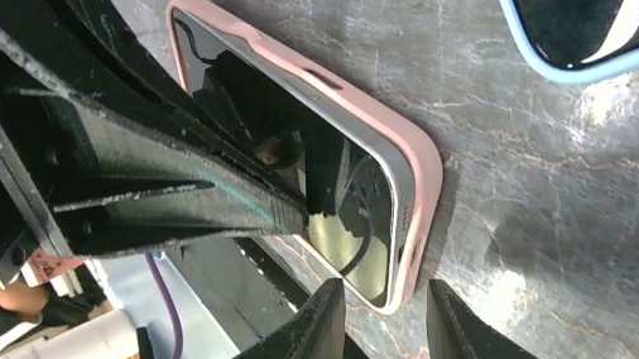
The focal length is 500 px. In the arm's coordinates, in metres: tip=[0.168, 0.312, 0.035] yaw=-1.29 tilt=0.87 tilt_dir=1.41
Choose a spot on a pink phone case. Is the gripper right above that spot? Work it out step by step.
Pink phone case: pixel (399, 130)
Spot straight below the gripper: (443, 256)
Offset right in the picture ≈ -0.009 m
Offset up in the picture ≈ 0.044 m
Picture right, in the arm's axes = (cos(yaw), sin(yaw)) = (cos(-1.29), sin(-1.29)) = (0.277, -0.961)
Picture up, in the arm's axes = (-sin(yaw), cos(yaw)) = (0.961, 0.277)
Move = offset right × picture right + offset up × picture up = -0.009 × (0.277, -0.961) + 0.044 × (0.961, 0.277) = (0.040, 0.021) m
Target = tip + move = (0.168, 0.312) + (0.040, 0.021) = (0.208, 0.333) m
Distance to move = √(0.040² + 0.021²) = 0.045 m
Lined up (within 0.02 m)? 0.045 ≥ 0.02, so no
